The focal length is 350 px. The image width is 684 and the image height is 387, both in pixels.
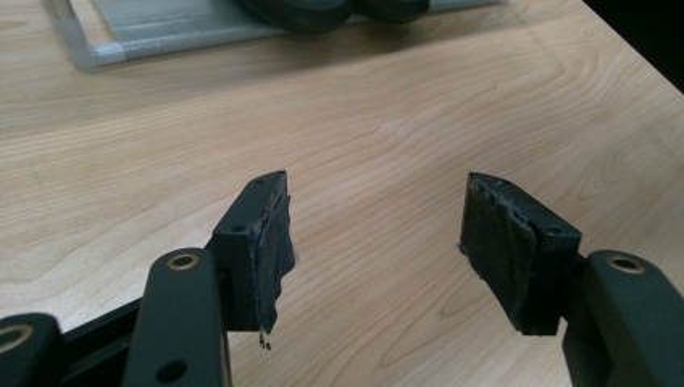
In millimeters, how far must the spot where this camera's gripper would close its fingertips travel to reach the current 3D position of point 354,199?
115

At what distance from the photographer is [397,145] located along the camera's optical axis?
0.262 meters

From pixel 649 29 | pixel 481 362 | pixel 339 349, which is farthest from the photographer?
pixel 649 29

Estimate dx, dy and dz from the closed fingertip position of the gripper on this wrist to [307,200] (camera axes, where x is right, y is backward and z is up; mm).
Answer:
(-31, -103, -2)

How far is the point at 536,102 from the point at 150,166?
35.2 cm

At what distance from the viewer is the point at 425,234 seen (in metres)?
0.231

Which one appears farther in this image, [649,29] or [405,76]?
[649,29]

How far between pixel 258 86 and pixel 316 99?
0.042 m

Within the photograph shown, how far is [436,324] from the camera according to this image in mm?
203

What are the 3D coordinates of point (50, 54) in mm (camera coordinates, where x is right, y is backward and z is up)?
(-173, -206, 83)

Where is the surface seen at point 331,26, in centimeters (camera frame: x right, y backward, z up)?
(-0.8, -26.2, 12.5)

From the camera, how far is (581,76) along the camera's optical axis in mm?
414

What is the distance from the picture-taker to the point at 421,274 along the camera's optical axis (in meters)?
0.216

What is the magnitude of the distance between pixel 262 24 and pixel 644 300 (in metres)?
0.276

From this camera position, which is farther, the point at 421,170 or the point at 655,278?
the point at 421,170

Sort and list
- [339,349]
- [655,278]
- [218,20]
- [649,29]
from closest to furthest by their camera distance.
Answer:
[655,278], [339,349], [218,20], [649,29]

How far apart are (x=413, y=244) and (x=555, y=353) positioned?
0.371 feet

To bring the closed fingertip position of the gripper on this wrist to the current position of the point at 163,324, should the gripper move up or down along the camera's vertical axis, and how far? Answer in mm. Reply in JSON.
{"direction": "down", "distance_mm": 19}

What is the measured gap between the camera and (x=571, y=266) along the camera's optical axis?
0.072 m

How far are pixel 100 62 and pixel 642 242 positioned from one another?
1.425 ft

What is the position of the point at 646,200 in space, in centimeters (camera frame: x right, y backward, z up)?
(29.2, -33.3, -0.7)

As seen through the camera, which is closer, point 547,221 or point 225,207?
point 547,221

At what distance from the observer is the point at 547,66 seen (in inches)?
15.69

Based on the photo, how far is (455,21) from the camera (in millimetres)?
378

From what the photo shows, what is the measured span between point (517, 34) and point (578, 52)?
0.101m

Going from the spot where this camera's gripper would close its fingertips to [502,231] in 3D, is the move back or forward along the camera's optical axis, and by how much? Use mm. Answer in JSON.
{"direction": "back", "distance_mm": 26}

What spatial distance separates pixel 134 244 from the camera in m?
0.172
